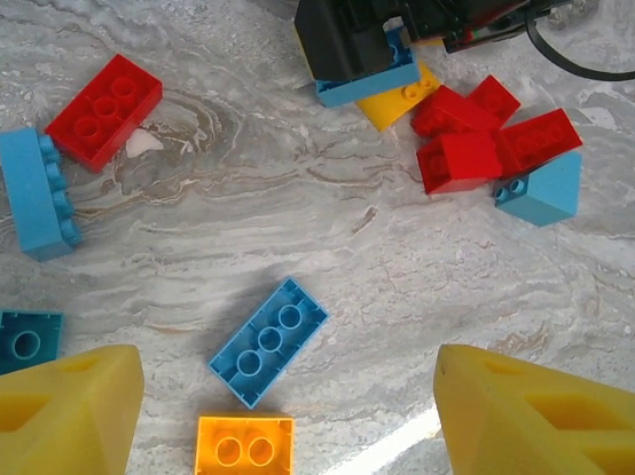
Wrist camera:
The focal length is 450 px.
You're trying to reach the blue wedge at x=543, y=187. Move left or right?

right

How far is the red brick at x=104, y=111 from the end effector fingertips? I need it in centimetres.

21.0

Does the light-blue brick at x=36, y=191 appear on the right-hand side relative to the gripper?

no

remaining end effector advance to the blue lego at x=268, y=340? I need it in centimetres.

11.6

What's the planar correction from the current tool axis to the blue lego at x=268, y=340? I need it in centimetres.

1.0 to the left; 10.0 down

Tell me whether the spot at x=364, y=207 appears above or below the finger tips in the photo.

above

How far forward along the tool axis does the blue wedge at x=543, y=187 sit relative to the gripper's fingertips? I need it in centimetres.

20.3

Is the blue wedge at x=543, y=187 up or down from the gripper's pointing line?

down

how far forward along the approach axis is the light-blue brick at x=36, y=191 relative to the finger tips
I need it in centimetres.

13.2

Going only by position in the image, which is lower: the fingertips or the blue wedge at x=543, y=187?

the fingertips

